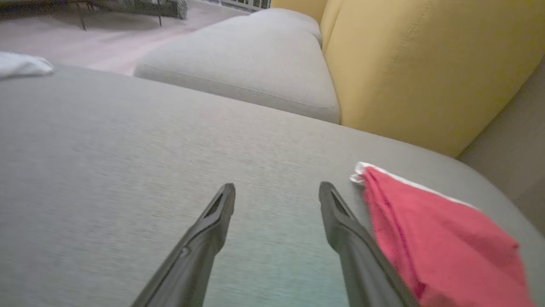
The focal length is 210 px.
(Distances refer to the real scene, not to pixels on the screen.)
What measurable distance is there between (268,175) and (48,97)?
0.30 m

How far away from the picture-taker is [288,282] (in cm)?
15.3

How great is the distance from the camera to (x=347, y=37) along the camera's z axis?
803 millimetres

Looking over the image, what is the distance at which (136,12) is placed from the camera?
217.1cm

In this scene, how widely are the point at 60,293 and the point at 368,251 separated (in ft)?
0.58

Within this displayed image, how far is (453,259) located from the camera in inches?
5.72

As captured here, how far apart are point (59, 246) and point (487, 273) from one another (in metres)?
0.30

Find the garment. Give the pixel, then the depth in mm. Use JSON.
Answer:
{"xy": [434, 238], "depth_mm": 155}

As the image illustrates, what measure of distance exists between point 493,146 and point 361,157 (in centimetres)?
42.1

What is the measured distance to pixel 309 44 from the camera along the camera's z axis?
3.204 feet

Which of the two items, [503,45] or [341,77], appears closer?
[503,45]

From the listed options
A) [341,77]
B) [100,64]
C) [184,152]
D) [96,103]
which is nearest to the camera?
[184,152]

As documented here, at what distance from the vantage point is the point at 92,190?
0.560 ft

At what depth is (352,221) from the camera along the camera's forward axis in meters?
0.08

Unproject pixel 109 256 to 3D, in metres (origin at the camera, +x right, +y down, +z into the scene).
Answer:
(-0.112, 0.059, 0.141)

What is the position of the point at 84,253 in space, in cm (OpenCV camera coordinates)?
(-12.8, 5.6, 13.8)

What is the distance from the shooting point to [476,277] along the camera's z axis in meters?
0.14
